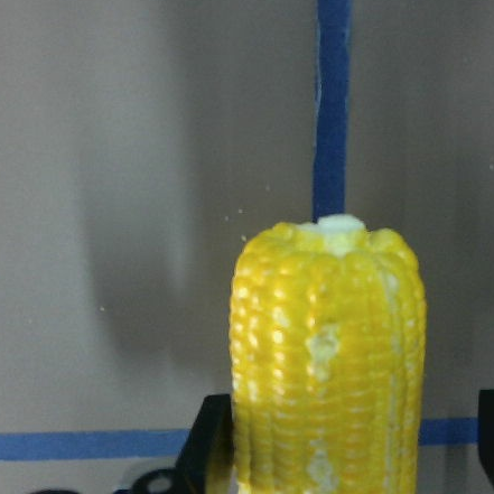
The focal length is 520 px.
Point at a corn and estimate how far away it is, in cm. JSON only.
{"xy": [328, 308], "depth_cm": 11.7}
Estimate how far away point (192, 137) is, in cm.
15.4
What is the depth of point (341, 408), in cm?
12.1
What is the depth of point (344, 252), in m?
0.124
